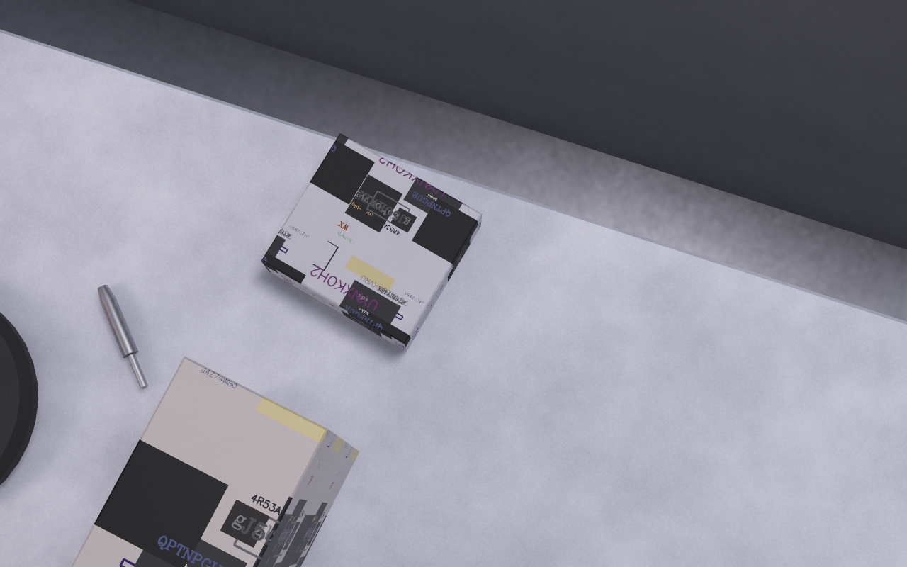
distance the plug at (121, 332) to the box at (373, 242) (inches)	5.2
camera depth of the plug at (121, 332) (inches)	26.2
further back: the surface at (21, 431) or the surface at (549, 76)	surface at (549, 76)
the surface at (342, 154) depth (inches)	25.9
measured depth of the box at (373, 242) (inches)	25.7
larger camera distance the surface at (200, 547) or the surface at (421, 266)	surface at (421, 266)
